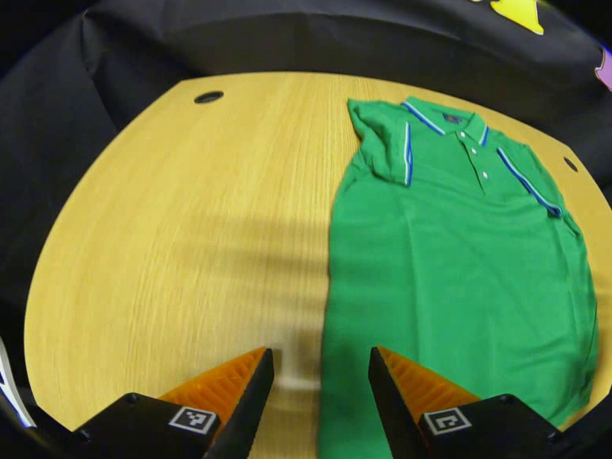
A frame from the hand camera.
At what distance from the camera does point (234,83) appear? about 16.6 in
the depth at point (483,127)? about 13.4 in
How far is point (111,262) from me, looking through this camera? about 7.5 in
What's the camera depth reading for point (286,243)? about 8.1 in
Which lies at a shorter distance from the camera: point (210,242) or point (259,406)? point (259,406)
Estimate how far from the lens point (267,193) is. about 9.5 in
Work out how far point (483,127) is from point (259,406). about 20.6 in
